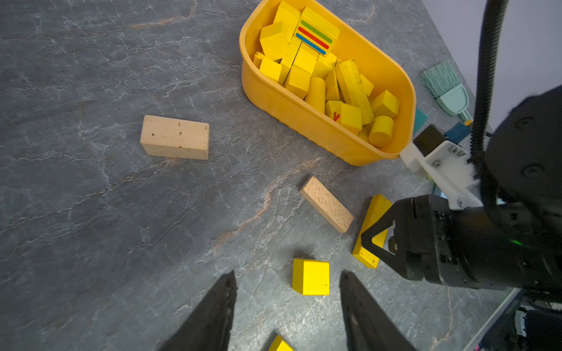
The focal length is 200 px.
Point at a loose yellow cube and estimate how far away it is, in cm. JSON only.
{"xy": [310, 277], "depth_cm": 20.1}
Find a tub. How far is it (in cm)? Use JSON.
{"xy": [304, 122], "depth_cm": 24.3}
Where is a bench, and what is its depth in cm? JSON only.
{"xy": [91, 213], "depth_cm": 18.1}
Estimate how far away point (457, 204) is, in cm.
15.6
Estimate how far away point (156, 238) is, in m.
0.192
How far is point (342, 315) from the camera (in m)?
0.232
